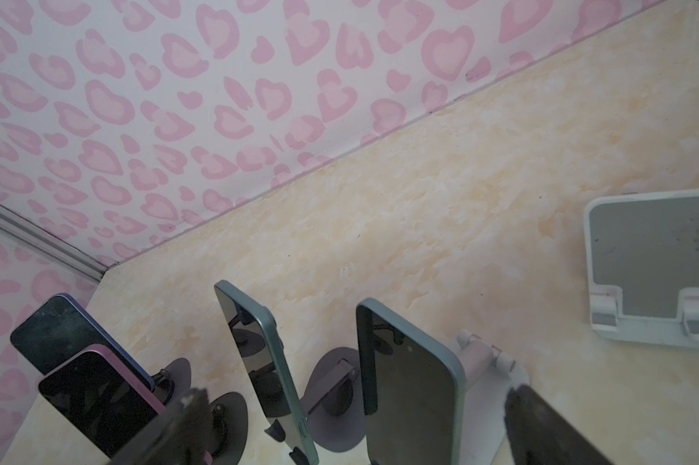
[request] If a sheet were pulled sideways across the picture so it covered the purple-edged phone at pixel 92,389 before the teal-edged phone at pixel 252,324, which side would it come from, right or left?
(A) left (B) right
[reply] A
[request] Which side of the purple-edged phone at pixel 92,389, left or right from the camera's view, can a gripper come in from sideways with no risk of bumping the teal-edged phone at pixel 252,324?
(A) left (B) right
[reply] A
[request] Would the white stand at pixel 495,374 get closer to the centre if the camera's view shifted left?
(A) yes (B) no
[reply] B
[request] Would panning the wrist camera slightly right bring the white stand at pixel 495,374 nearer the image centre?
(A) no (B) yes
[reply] B
